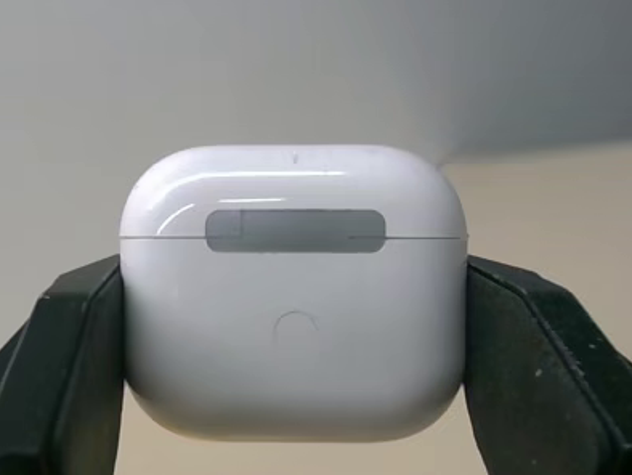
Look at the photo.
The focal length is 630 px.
> 30 mm wide hole, the white case at x=295, y=273 pass or not
no
> How far is the white case at x=295, y=273 from where the picture was taken? A rough figure will do.
Maybe 86 mm.
